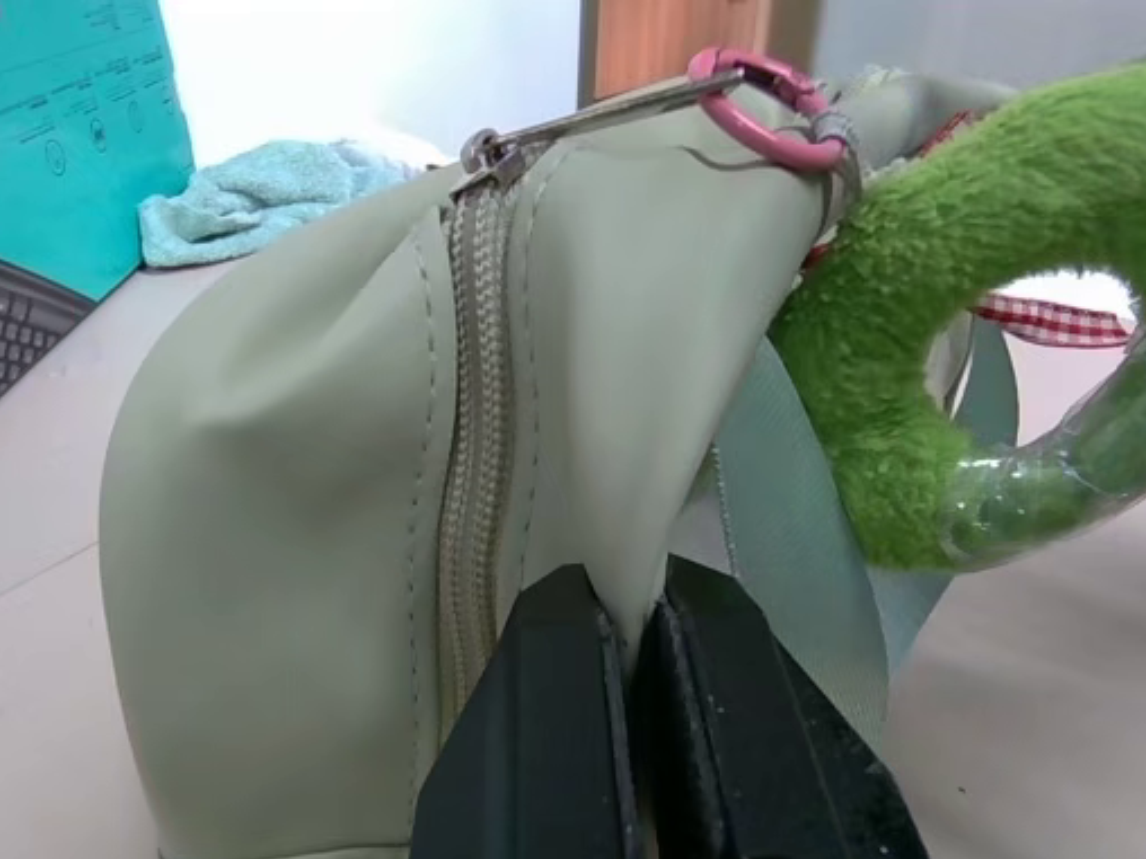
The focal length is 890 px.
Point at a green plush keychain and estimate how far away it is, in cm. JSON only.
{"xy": [1122, 170], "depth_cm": 10.4}
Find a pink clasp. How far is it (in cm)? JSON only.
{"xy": [801, 156], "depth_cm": 10.5}
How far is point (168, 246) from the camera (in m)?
0.535
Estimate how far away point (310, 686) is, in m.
0.115
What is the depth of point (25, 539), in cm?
31.8
